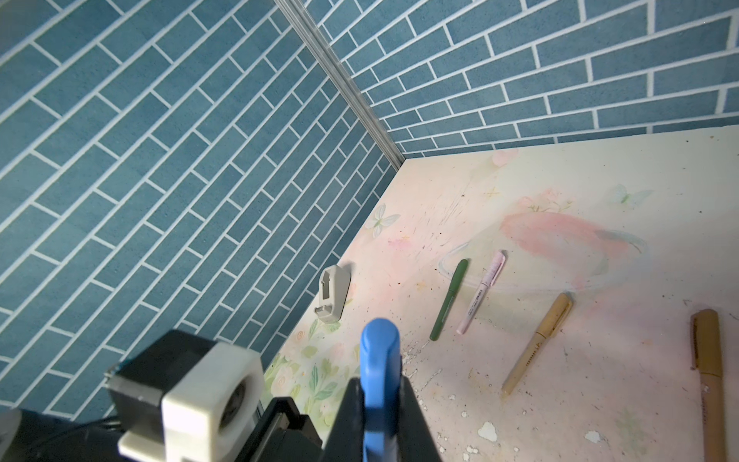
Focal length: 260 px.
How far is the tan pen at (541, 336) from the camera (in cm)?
30.9
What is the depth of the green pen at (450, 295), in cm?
41.8
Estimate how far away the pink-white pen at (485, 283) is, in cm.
39.3
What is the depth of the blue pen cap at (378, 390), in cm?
8.2
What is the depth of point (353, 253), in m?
0.686
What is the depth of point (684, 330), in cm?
25.8
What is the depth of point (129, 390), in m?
0.095
